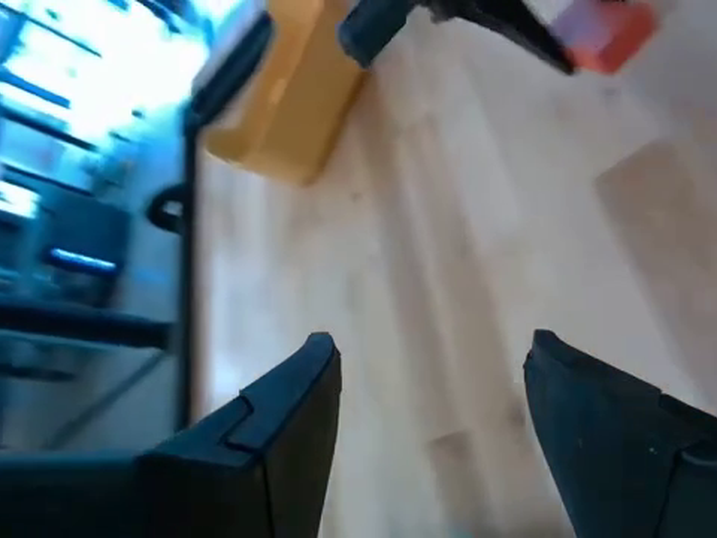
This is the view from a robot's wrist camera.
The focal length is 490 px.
wrist cam says up or down from the gripper axis for the orange block near (602, 29)?
Up
How far must the jaws travel forward to reach the level of the orange block near (602, 29) (mm)?
Roughly 147 mm
The orange block near (602, 29): left or right of the hand?
Right
